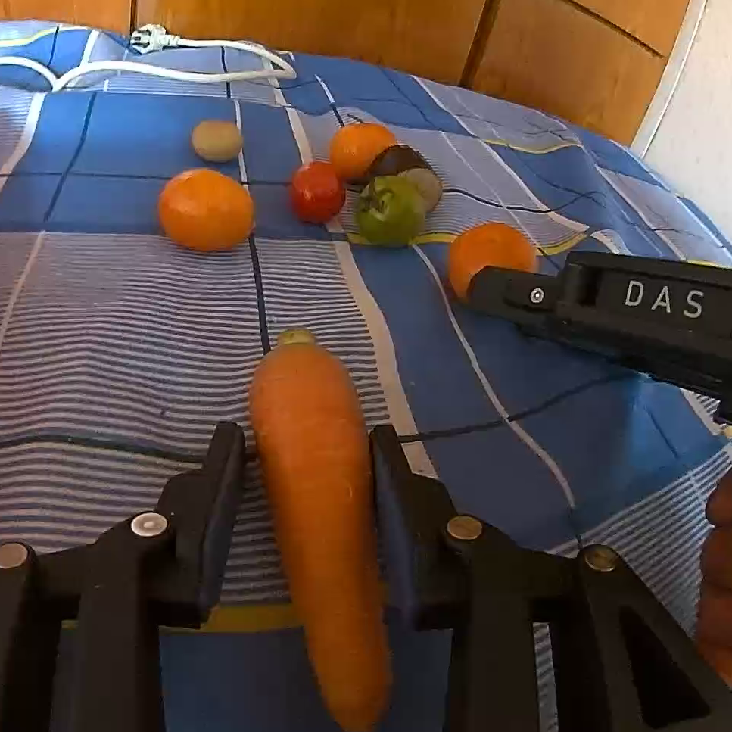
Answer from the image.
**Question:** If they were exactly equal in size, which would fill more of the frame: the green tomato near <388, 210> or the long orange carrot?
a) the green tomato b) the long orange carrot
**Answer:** b

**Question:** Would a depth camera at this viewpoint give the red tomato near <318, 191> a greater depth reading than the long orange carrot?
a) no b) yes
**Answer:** b

